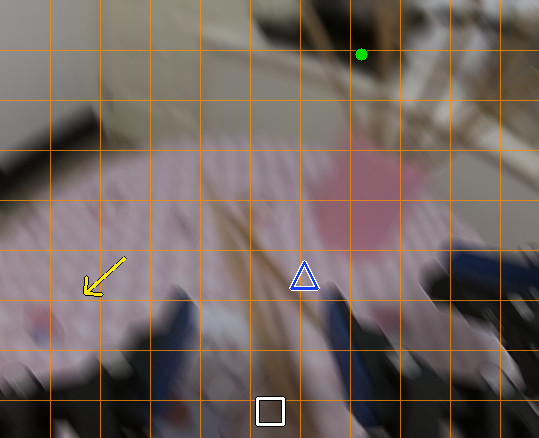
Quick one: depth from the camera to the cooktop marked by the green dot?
It's about 47.6 centimetres away.
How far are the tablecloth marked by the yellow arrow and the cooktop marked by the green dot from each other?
approx 50.4 centimetres
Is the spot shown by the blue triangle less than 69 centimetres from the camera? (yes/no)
Yes
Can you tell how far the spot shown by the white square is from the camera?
Close to 19.0 centimetres.
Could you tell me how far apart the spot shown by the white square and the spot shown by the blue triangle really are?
That's roughly 12.0 centimetres.
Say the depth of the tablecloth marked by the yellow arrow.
The tablecloth marked by the yellow arrow sits about 22.5 centimetres away.
